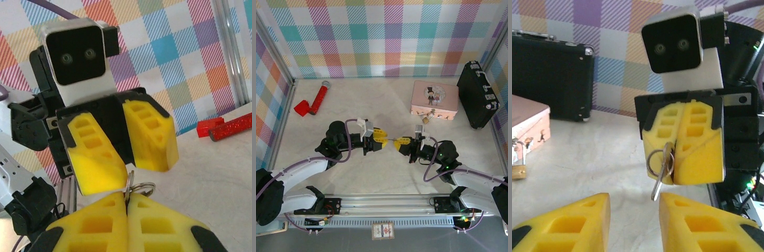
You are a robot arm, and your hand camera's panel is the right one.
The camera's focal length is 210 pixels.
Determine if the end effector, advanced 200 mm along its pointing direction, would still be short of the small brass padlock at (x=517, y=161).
yes
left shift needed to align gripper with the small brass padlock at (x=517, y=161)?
yes
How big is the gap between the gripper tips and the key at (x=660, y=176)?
The separation between the fingertips and the key at (x=660, y=176) measures 27 mm.
